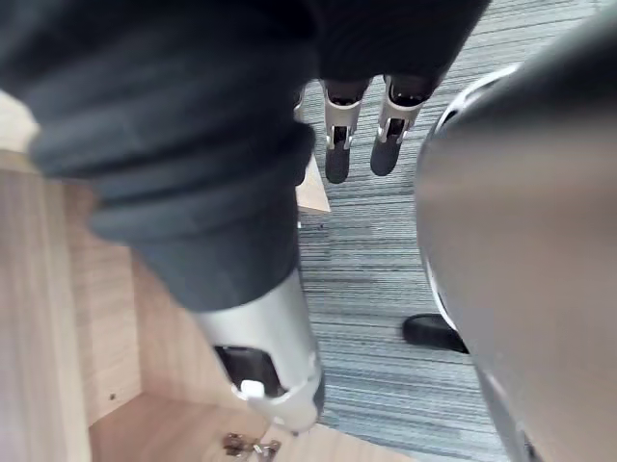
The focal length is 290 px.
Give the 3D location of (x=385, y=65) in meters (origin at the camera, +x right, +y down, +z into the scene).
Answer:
(0.022, -0.046, 0.076)

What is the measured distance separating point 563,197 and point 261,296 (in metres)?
0.08

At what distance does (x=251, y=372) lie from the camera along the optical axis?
7.3 cm

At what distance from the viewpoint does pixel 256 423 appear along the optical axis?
1.960ft

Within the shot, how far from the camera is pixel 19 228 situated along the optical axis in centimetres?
23.2

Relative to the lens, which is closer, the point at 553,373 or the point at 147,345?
the point at 553,373

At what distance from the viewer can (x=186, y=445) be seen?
21.35 inches

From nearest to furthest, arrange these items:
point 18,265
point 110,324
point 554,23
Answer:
point 18,265 → point 554,23 → point 110,324

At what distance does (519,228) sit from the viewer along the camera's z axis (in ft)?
0.21

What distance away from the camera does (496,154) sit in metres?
0.09

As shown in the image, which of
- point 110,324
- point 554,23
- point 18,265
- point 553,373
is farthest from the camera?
point 110,324

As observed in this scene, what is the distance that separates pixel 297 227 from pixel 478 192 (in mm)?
67

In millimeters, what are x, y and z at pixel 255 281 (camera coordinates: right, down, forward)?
(-10, 9, 64)

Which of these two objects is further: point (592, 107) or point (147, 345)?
point (147, 345)

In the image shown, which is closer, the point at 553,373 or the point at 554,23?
the point at 553,373

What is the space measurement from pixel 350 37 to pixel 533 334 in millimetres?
75

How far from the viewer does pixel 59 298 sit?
0.779 feet

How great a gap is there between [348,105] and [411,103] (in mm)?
29

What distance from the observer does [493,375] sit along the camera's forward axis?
0.286 feet

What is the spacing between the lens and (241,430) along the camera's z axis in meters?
0.58

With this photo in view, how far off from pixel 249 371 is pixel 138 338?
0.77 m

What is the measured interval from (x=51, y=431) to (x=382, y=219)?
559mm

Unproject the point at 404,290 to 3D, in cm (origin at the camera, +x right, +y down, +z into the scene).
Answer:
(21.4, 9.9, 59.7)
